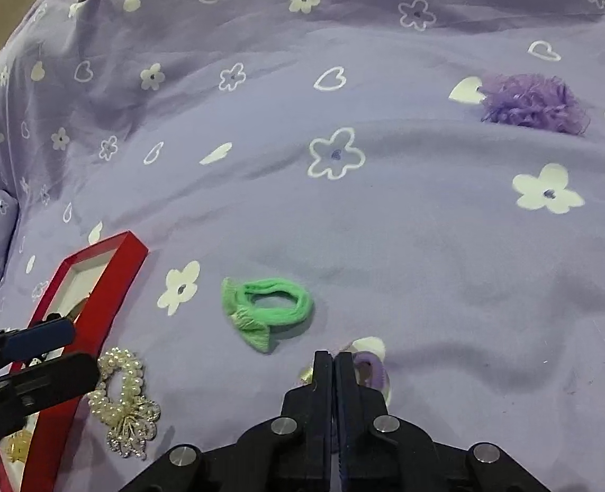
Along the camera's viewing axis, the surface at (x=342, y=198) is 20.3 cm out.
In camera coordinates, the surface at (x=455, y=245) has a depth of 14.9 cm.
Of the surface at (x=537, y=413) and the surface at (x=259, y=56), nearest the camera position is the surface at (x=537, y=413).
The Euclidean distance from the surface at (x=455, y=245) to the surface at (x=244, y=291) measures 11.2 cm.
